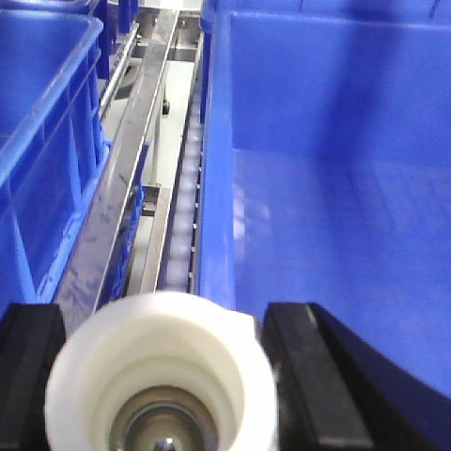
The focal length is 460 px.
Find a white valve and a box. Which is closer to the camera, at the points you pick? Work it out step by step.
White valve: at (160, 352), depth ≈ 10.7 cm
Box: at (333, 215), depth ≈ 49.2 cm
Compare the depths: 10.7 < 49.2
Answer: white valve
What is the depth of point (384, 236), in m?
0.47
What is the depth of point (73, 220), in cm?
50.9
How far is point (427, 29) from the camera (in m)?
0.45
